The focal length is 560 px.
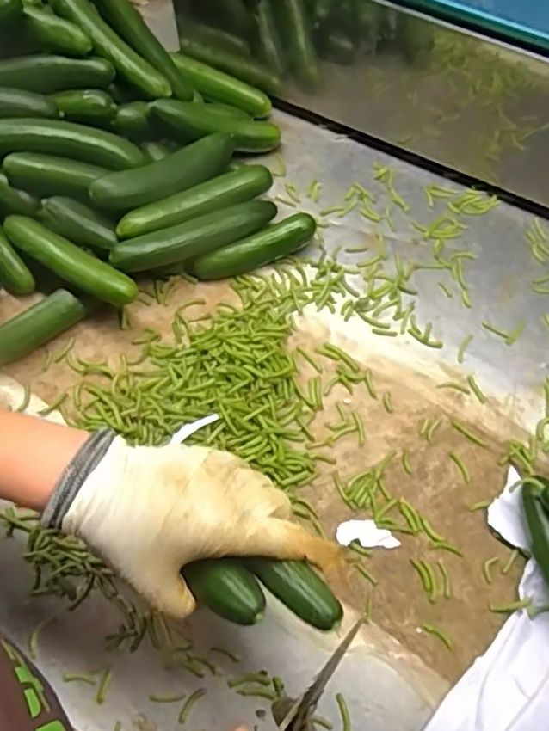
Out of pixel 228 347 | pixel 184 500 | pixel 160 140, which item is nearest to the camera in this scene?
pixel 184 500

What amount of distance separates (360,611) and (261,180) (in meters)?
0.379

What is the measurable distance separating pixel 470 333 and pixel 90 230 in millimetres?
349

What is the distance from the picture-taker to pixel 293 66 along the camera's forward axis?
56.7 centimetres

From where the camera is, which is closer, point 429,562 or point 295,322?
point 429,562

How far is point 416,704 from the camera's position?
1.287 feet

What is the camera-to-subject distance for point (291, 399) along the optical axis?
0.480m

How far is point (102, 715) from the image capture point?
0.390 metres

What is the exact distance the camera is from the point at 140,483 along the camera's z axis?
306 millimetres

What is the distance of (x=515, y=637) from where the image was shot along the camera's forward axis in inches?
16.05

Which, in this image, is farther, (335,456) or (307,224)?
(307,224)

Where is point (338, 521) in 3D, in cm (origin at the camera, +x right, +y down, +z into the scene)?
(5.1, 12.4, 44.5)

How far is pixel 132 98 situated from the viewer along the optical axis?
1.755ft

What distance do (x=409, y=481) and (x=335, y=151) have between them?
348 mm

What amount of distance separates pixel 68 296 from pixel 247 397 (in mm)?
180

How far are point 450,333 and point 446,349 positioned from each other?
0.060 ft

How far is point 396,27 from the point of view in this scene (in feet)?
2.044

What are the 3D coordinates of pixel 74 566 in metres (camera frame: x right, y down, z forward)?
(-0.151, 0.152, 0.425)

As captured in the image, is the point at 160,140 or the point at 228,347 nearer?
the point at 228,347

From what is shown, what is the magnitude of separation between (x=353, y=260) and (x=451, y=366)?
137mm

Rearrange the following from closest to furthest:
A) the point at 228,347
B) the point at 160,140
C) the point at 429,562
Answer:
the point at 429,562 < the point at 228,347 < the point at 160,140

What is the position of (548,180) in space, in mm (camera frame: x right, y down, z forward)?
(278, -188, 570)

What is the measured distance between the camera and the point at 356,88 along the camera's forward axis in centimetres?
62.2
